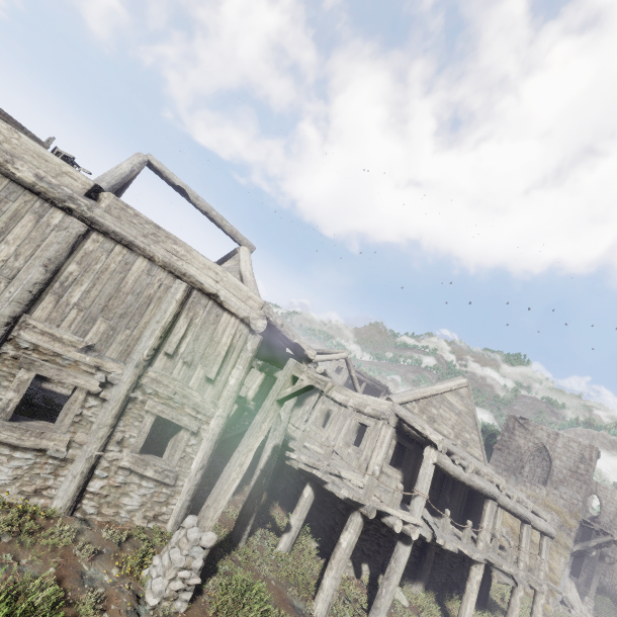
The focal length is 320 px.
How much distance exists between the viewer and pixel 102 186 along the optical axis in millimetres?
7145

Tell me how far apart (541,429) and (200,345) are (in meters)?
29.3

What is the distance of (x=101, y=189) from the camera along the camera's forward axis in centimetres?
713

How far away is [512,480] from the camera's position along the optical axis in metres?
25.5

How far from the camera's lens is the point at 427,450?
11.1 m

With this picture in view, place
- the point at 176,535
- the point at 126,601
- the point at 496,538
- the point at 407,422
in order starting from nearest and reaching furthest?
the point at 126,601
the point at 176,535
the point at 407,422
the point at 496,538

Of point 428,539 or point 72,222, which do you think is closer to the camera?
point 72,222

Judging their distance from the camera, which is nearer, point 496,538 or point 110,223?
point 110,223

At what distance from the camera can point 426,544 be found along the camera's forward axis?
44.4 feet

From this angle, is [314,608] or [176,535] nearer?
[176,535]

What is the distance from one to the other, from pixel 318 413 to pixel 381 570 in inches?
249

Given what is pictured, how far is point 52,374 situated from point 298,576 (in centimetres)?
807

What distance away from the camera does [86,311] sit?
663 cm

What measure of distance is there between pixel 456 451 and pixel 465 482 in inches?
42.2

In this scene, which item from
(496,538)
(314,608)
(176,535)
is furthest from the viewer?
(496,538)

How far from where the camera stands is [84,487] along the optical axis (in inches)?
260

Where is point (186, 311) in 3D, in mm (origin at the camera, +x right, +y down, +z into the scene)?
(-2934, 66, 7813)

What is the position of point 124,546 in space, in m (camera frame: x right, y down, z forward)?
(-3.66, 4.76, 6.54)

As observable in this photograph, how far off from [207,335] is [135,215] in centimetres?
319

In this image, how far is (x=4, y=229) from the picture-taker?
19.2 feet

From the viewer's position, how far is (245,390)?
2224 cm

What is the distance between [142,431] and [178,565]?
274 cm

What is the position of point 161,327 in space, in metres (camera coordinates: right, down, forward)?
(-3.35, 0.43, 7.39)
